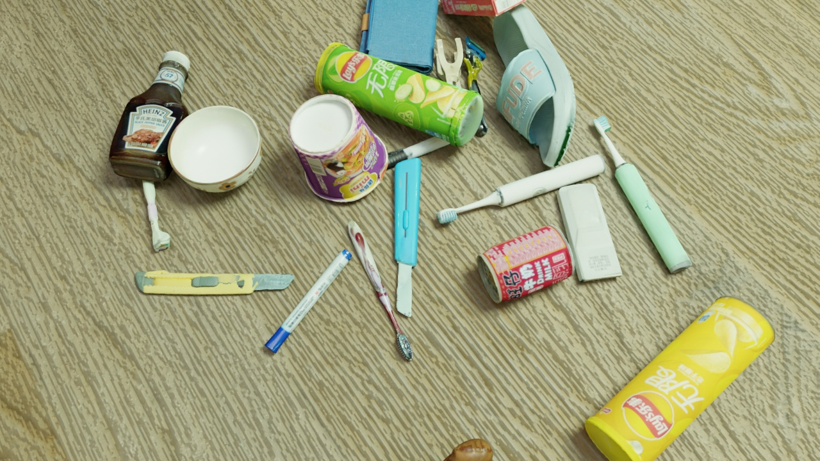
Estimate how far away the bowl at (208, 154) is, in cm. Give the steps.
Edges: (167, 149), (261, 149)
True size parallel to the image plane: about 11.9 cm
Apparent size = 261 - 167 = 94 px
Focal length: about 590 px
Depth = focal length * true size / apparent size = 590 * 11.9 / 94 = 74.7 cm
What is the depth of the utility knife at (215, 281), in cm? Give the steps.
Edges: (134, 281), (287, 286)
True size parallel to the image plane: about 18.4 cm
Apparent size = sqrt((287 - 134)^2 + (286 - 281)^2) = 153 px
Depth = focal length * true size / apparent size = 590 * 18.4 / 153 = 71.0 cm
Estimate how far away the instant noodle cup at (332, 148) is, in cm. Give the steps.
Edges: (318, 95), (359, 198)
True size parallel to the image plane: about 13.6 cm
Apparent size = sqrt((359 - 318)^2 + (198 - 95)^2) = 111 px
Depth = focal length * true size / apparent size = 590 * 13.6 / 111 = 72.3 cm
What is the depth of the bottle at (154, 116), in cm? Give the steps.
Edges: (172, 51), (135, 178)
True size parallel to the image plane: about 17.5 cm
Apparent size = sqrt((172 - 135)^2 + (178 - 51)^2) = 132 px
Depth = focal length * true size / apparent size = 590 * 17.5 / 132 = 78.2 cm
